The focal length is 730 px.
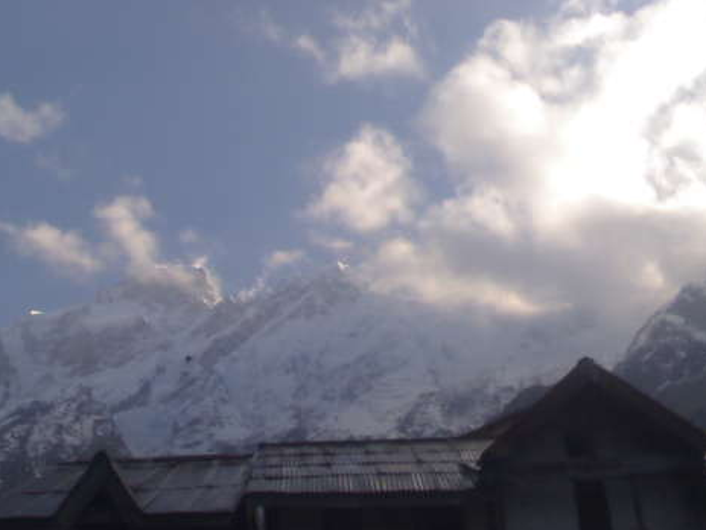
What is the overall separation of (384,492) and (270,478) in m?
3.00

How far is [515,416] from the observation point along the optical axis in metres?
21.3

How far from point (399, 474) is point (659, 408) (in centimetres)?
666

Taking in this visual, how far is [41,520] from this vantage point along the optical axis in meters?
17.2

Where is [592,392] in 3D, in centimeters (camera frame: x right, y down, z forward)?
(619, 332, 1903)

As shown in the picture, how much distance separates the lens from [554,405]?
726 inches

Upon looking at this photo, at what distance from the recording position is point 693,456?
1842 centimetres

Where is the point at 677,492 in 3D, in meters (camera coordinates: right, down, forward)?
(8.23, 5.80, 18.63)

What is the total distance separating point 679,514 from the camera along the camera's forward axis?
18449 mm

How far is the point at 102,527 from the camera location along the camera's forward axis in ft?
58.1

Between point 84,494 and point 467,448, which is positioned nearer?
point 84,494

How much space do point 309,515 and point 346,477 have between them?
1.33 metres

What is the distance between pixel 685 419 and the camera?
59.5ft

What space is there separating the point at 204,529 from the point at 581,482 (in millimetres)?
9579

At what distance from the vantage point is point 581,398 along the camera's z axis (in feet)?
62.4

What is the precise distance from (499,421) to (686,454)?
795 cm

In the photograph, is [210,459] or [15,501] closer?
[15,501]

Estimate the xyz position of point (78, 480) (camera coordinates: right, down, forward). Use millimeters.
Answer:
(-7074, 5558, 18102)

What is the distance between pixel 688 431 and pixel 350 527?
342 inches

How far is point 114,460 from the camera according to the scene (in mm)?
19106

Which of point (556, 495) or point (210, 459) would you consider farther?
point (210, 459)
